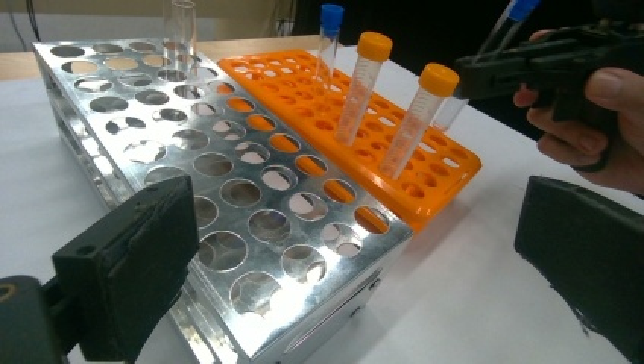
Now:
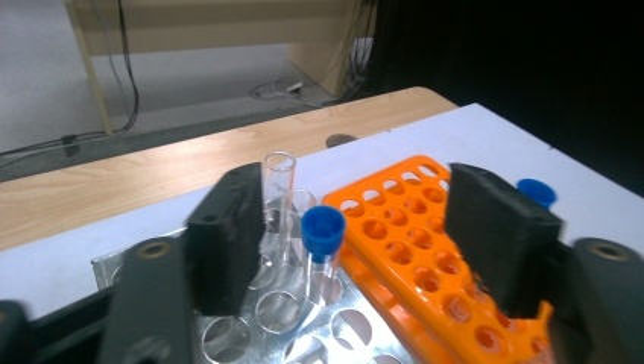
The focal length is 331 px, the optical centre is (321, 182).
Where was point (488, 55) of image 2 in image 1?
[393, 31]
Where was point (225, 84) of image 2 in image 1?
hidden
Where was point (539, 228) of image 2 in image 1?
on the gripper
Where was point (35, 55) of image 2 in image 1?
out of view
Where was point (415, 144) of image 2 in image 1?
hidden
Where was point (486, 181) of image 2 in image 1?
on the gripper
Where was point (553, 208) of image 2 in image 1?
[406, 105]
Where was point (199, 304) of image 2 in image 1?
on the gripper
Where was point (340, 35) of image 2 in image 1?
[266, 14]
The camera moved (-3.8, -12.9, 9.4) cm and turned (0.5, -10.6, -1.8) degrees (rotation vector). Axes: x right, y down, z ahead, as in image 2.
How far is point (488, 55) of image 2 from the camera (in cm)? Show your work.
In image 1: (393, 31)
Lens distortion: small
With the camera's turn undone = (393, 31) rotated by (-0.5, 10.6, 1.8) degrees = (465, 29)
Parallax in y = 29 - 55 = -26 px
Pixels from centre = 29 - 182 = -153 px
Depth = (focal length * move down - pixels from centre * move ahead) / parallax = (331 * (-12.9) - (-153) * 9.4) / (-26) = (-4269.9 - (-1438.2)) / (-26) = -2831.7 / (-26) = 108.9 cm
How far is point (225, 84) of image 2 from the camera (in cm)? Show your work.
In image 1: hidden, so can't triangulate
Depth: about 184.4 cm
